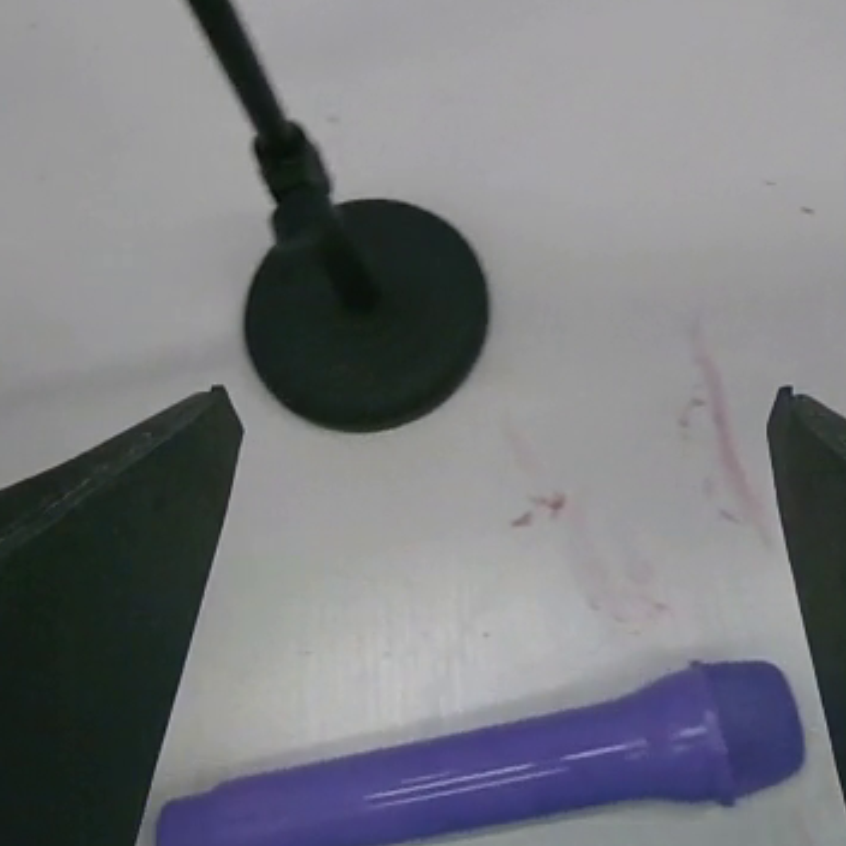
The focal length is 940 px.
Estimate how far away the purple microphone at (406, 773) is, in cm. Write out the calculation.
True size ≈ 23.1 cm
Endpoints: (166, 805), (800, 722)
Size in pixels = √((800 - 166)² + (805 - 722)²) = 639 px
Depth = focal length × true size / size in pixels = 940 × 23.1 / 639 = 34.0 cm
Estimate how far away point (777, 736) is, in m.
0.329
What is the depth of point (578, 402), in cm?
42.5
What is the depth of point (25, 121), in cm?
50.9
